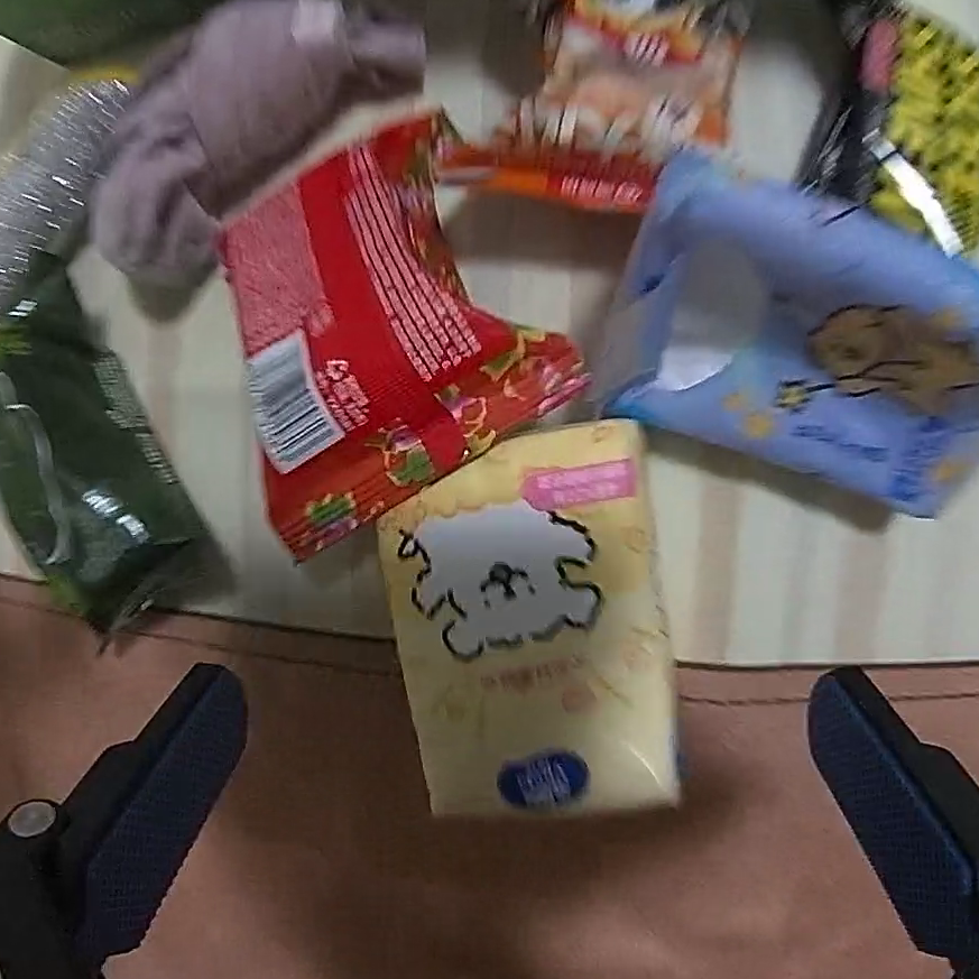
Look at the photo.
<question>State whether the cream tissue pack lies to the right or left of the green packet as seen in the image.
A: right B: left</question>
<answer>A: right</answer>
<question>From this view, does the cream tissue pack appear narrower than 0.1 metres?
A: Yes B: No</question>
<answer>A: Yes</answer>
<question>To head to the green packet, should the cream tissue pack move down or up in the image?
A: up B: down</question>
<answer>A: up</answer>
